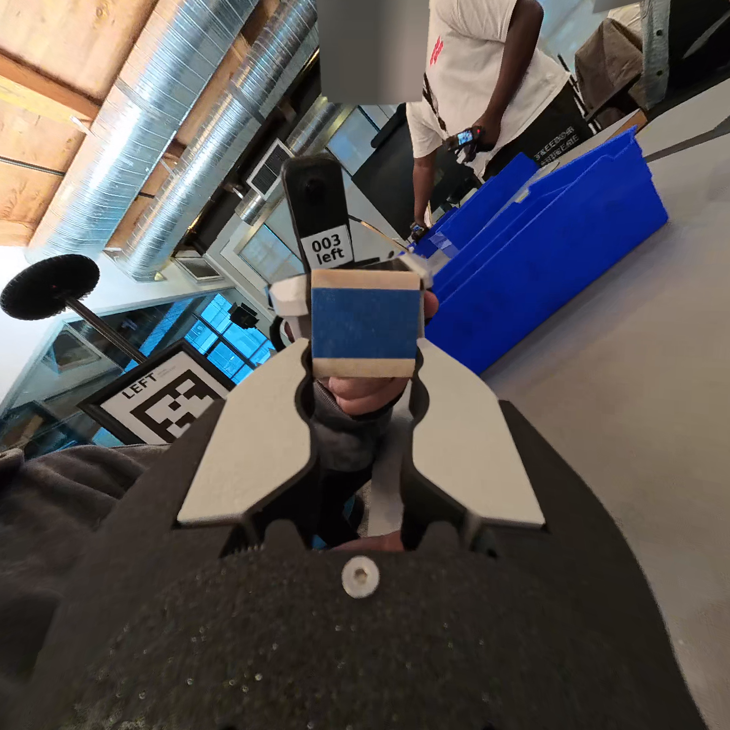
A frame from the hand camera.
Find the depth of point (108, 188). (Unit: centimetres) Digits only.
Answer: 242.5
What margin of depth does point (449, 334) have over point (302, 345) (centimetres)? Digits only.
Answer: 23.8
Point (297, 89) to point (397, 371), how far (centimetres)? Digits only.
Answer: 519.3
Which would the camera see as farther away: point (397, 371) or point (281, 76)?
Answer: point (281, 76)
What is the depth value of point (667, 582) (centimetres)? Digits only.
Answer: 13.1
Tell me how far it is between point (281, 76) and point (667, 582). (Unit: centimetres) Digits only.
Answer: 389.5
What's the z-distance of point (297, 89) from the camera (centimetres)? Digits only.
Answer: 386.6
